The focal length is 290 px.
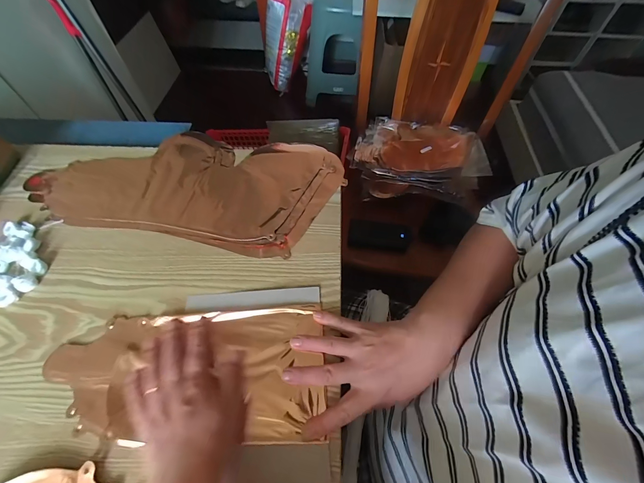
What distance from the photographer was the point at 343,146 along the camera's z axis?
0.817m

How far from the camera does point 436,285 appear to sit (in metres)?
0.337

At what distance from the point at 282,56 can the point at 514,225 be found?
2.002 metres

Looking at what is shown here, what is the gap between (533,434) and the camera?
0.631 ft

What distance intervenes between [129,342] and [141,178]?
26.7 cm

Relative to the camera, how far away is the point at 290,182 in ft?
1.500

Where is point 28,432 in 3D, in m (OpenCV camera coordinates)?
(-0.295, 0.192, 0.293)

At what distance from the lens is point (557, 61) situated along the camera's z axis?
190.9 cm

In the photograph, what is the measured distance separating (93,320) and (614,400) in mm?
477

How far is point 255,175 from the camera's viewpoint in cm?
46.9

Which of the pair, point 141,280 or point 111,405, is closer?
point 111,405

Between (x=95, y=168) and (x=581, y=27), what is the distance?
261.3cm

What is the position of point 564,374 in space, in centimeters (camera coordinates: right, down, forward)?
(16.3, 8.9, 19.6)

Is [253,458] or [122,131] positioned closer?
[253,458]

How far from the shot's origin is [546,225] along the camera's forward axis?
28.4 centimetres

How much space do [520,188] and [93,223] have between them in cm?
57.3

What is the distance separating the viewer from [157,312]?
0.354 m

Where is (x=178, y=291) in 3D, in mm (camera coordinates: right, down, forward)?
(-182, 63, 368)

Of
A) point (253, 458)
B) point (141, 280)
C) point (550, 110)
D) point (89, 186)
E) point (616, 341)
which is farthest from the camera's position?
point (550, 110)

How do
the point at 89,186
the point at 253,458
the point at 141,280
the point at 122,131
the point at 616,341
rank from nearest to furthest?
the point at 616,341
the point at 253,458
the point at 141,280
the point at 89,186
the point at 122,131

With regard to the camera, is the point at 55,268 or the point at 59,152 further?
the point at 59,152

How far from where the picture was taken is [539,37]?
0.773m

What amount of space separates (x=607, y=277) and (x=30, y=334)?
1.837ft
